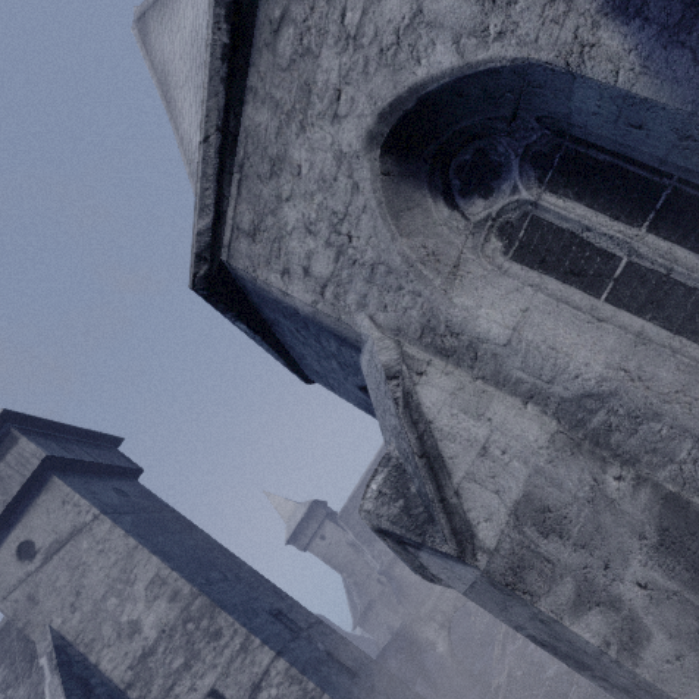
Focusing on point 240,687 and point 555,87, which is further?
point 240,687

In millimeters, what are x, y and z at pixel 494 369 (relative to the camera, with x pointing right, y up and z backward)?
(964, -142, -3020)

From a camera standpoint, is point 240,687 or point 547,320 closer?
point 547,320

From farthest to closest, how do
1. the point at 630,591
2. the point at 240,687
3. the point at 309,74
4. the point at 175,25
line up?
the point at 240,687
the point at 175,25
the point at 309,74
the point at 630,591

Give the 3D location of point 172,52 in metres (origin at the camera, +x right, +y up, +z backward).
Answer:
(-1.86, 3.16, -5.59)

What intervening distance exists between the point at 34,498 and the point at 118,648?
4194 mm

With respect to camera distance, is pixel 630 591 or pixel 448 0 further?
pixel 448 0

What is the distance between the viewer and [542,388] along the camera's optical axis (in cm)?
289

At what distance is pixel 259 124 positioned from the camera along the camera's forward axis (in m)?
3.43

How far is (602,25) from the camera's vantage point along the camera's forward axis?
2.28 meters

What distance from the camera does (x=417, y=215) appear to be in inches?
126

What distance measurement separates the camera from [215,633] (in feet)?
32.6

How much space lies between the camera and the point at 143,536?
11422mm

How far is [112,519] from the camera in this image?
1142 cm

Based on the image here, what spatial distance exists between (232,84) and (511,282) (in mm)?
2266

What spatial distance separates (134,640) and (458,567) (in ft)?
35.3

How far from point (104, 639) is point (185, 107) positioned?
10988 mm

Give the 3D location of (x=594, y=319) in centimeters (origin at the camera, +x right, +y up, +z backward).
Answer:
(156, 18, -289)

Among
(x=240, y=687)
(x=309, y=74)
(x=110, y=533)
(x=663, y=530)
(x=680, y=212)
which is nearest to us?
(x=663, y=530)

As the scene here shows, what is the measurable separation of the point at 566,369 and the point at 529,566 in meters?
1.18

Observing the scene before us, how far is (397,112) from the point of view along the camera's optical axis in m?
2.90

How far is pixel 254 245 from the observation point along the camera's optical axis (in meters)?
3.73

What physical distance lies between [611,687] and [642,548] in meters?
0.78
